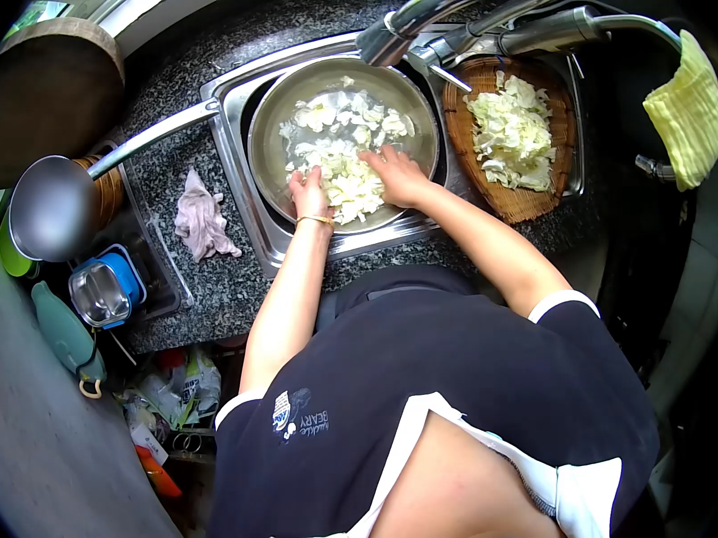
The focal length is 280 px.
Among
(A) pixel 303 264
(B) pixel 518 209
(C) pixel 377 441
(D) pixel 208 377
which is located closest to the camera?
(C) pixel 377 441

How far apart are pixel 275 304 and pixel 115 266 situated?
1.095ft

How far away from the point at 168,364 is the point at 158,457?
44.7 centimetres

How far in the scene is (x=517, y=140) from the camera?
363 millimetres

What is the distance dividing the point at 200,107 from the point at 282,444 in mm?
431

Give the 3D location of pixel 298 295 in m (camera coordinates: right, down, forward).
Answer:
(-0.079, 0.035, 0.356)

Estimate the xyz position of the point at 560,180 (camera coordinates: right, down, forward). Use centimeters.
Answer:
(40.6, -18.2, 42.7)

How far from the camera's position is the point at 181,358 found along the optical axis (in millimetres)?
1076

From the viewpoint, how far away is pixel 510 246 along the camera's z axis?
0.997 ft

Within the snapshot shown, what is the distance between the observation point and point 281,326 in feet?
1.11

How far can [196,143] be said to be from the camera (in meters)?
0.37

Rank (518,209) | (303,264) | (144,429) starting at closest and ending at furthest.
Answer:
(303,264) → (518,209) → (144,429)

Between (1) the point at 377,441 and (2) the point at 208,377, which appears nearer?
(1) the point at 377,441

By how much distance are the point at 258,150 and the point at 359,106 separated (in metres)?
0.19

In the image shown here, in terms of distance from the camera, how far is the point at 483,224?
329 millimetres

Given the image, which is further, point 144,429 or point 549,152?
point 144,429

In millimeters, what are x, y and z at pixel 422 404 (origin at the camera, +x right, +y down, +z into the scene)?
(45, 94, 174)

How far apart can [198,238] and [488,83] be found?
57.5 centimetres

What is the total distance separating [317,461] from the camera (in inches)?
5.77

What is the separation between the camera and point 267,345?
329mm

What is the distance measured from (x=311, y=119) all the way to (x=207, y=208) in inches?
9.13

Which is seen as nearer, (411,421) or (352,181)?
(411,421)

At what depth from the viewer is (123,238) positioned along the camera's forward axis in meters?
0.44
